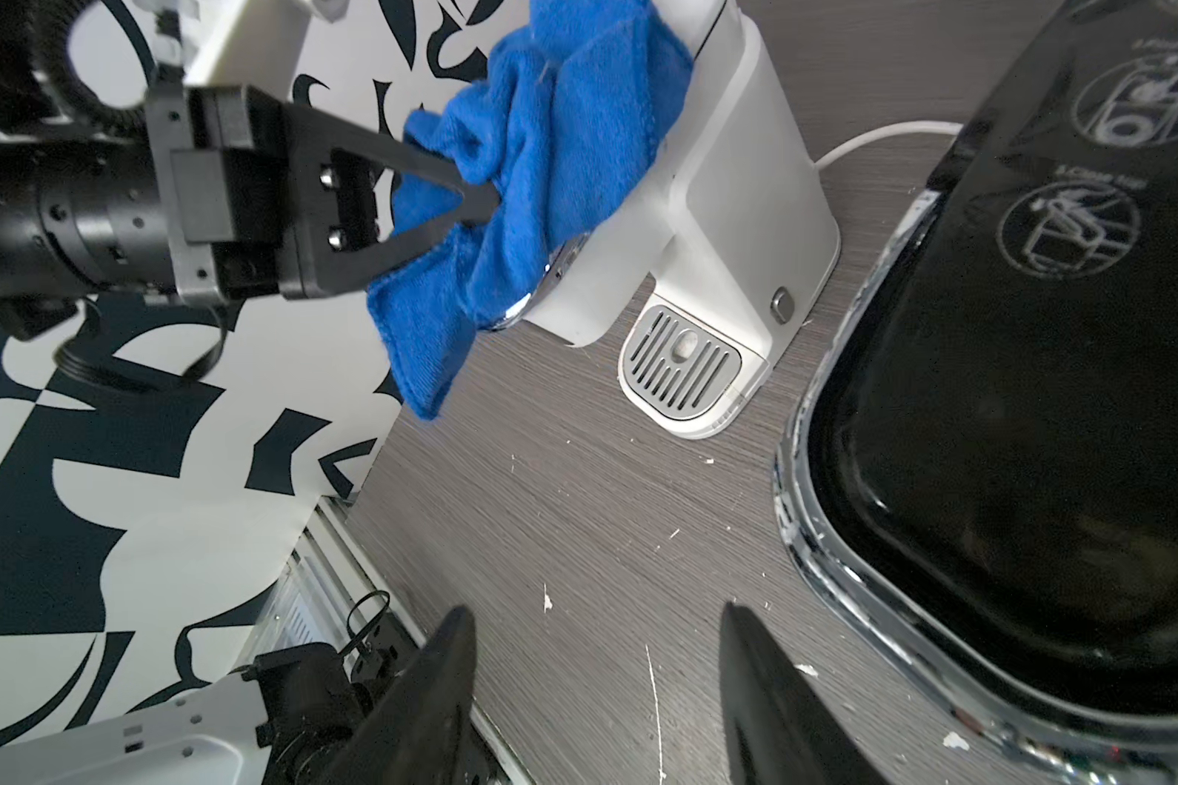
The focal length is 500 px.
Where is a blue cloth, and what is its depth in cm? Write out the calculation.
Position in the image: (560, 129)
Edges: (422, 110), (569, 238)
Span in the image = sqrt((569 - 422)^2 + (238 - 110)^2) = 195 px
Physical span: about 8.0 cm
Distance from the camera = focal length * physical span / span in the image = 500 * 8.0 / 195 = 20.5 cm
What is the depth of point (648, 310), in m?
0.43
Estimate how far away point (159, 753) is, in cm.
29.8
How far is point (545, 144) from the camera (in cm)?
19.0
